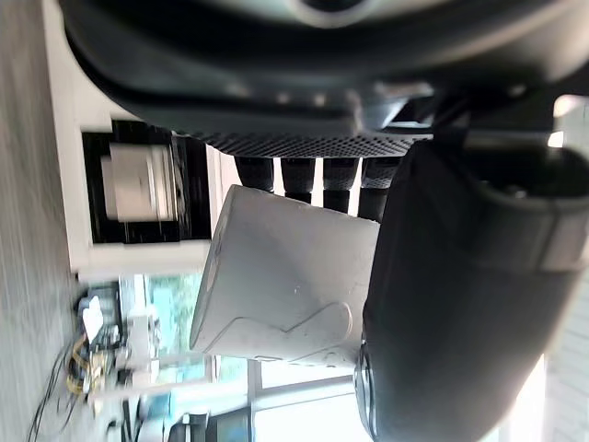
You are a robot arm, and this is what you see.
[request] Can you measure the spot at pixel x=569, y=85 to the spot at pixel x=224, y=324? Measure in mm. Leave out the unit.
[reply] 97
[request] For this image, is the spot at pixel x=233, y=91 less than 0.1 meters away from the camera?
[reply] Yep
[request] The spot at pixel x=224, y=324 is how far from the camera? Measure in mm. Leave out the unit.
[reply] 88
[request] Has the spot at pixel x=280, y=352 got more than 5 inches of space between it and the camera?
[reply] Nope
